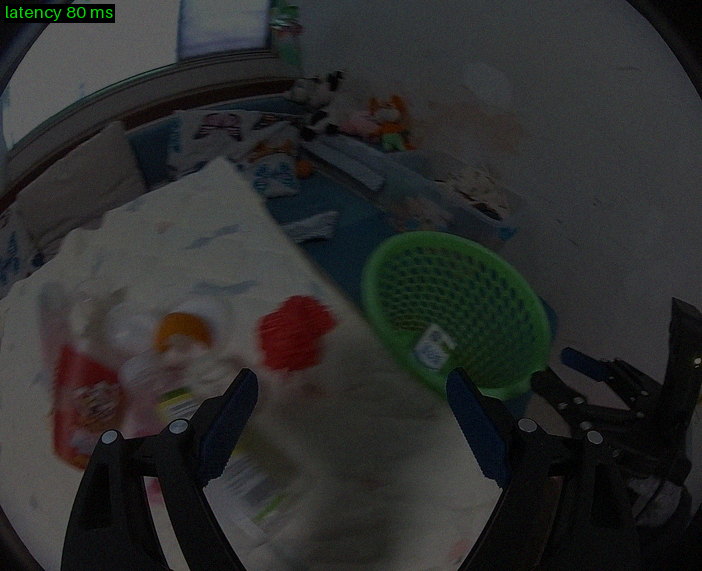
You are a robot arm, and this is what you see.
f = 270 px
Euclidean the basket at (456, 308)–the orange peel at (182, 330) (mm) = 435
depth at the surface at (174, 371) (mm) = 170
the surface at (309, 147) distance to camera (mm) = 1113
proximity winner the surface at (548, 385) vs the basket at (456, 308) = surface at (548, 385)
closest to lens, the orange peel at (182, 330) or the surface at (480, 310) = orange peel at (182, 330)
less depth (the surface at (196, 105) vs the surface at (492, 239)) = surface at (492, 239)
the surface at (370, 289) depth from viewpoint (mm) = 299
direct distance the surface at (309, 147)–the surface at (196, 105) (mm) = 678
